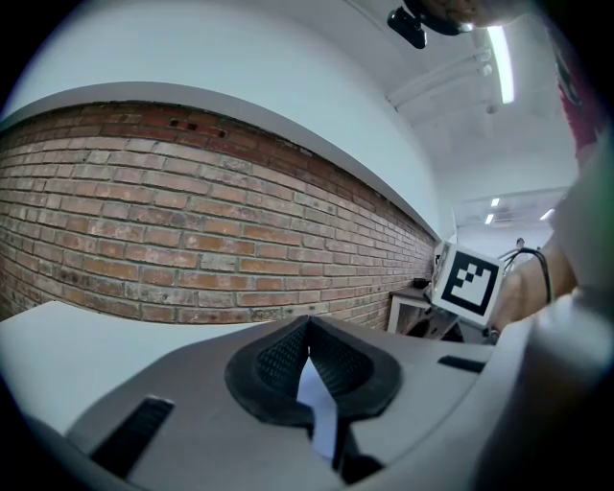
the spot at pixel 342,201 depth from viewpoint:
75 cm.
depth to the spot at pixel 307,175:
63 cm.
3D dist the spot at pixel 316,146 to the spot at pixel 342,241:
47 cm.
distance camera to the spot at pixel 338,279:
71 cm.
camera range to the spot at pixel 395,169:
89 cm.
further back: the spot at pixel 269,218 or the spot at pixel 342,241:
The spot at pixel 342,241.
